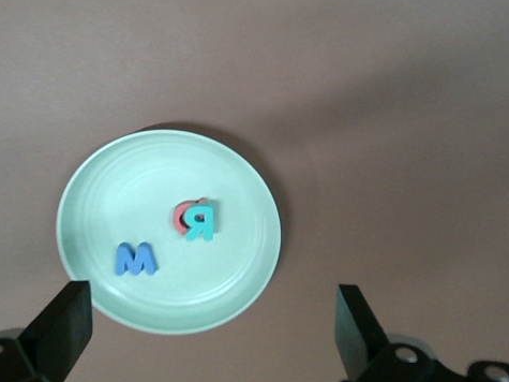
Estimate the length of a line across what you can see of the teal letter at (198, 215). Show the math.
Real size: about 2.9 cm
Edge pixels: (198, 204), (198, 235)
Size in pixels = 235 - 204 = 31 px
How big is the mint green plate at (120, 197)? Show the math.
Real size: about 19.9 cm
Edge pixels: (57, 231), (280, 231)
Size in pixels = 280 - 57 = 223 px
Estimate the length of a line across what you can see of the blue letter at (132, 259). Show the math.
Real size: about 3.6 cm
Edge pixels: (116, 259), (154, 259)
Size in pixels = 154 - 116 = 38 px
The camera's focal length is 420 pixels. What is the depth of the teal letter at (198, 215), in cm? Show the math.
Depth = focal length * real size / size in pixels = 420 * 2.9 / 31 = 39.3 cm
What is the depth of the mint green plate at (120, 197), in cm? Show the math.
Depth = focal length * real size / size in pixels = 420 * 19.9 / 223 = 37.5 cm
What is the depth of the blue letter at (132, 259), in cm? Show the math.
Depth = focal length * real size / size in pixels = 420 * 3.6 / 38 = 39.8 cm
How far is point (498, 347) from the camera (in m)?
0.43
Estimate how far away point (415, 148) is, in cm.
37.9
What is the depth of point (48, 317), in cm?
12.2
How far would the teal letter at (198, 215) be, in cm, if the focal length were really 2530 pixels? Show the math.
Depth = focal length * real size / size in pixels = 2530 * 2.9 / 31 = 236.7 cm
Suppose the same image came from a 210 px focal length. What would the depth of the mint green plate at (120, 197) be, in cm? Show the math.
Depth = focal length * real size / size in pixels = 210 * 19.9 / 223 = 18.7 cm
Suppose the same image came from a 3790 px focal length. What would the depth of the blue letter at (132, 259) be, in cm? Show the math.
Depth = focal length * real size / size in pixels = 3790 * 3.6 / 38 = 359.1 cm
